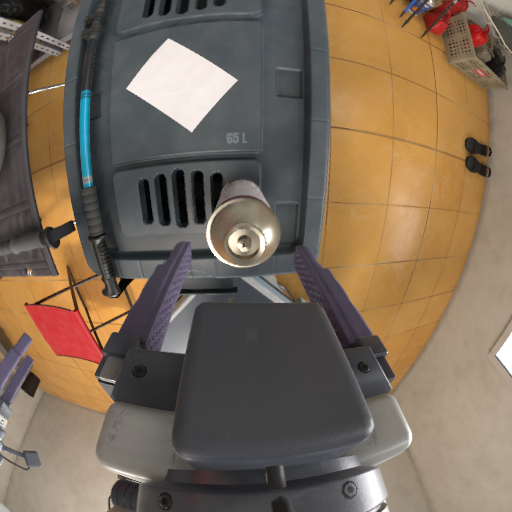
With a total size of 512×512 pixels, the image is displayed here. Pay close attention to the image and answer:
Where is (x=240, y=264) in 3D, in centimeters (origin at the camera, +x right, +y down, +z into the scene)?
(-1.4, 0.8, 19.6)

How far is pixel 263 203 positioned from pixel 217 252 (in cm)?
5.9

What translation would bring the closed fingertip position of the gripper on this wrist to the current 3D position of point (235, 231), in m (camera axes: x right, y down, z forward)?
(-0.007, -0.018, 0.008)

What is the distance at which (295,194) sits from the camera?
0.35 metres

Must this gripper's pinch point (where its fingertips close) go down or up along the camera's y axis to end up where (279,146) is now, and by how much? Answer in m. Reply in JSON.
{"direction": "up", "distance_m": 0.172}

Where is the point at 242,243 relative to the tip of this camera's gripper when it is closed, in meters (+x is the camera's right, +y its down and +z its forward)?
(-0.001, -0.008, 0.004)

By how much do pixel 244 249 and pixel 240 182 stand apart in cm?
14.8

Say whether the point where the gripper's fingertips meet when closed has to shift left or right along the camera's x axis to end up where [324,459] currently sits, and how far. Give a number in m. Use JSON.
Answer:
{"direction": "right", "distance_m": 0.022}

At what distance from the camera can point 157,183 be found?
0.32 metres

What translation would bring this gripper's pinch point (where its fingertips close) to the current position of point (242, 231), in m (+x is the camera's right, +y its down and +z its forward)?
(-0.001, -0.018, 0.008)

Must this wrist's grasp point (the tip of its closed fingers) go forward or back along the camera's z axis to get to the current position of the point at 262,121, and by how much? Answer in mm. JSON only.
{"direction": "forward", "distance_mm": 128}

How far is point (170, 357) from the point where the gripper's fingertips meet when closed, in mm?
117

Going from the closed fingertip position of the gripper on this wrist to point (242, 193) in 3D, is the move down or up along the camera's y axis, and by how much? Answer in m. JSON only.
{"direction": "up", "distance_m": 0.058}

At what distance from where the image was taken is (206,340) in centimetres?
3.8

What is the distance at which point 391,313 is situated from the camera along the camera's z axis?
1.15 metres

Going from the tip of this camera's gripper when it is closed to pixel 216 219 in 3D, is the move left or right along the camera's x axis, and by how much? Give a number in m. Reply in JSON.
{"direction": "left", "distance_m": 0.024}

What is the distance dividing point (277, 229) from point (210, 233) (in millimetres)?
60

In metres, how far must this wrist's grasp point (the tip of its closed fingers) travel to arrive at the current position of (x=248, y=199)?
0.05

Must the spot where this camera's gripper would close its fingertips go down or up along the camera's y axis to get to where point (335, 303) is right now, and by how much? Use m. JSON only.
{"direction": "down", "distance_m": 0.026}

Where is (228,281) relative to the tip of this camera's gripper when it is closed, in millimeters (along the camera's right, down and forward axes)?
(-47, 55, 282)
